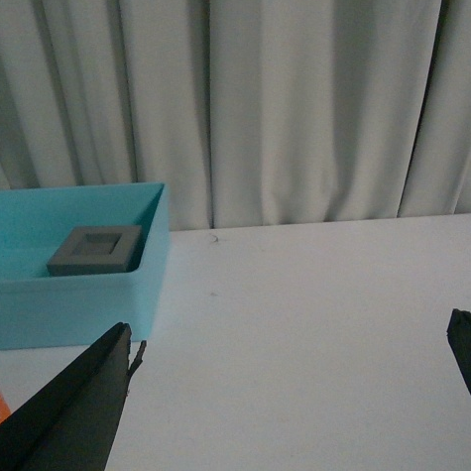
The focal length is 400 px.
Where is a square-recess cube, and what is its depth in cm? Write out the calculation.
Pixel: (93, 250)
Endpoints: (56, 251), (136, 249)
Apparent size = sqrt((136 - 56)^2 + (251 - 249)^2) = 80 px
Physical size ≈ 9.6 cm
Depth = focal length * physical size / apparent size = 400 * 9.6 / 80 = 48.0 cm
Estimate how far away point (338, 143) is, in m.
0.620
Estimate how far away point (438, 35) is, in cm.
53.2
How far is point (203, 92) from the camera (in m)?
0.563
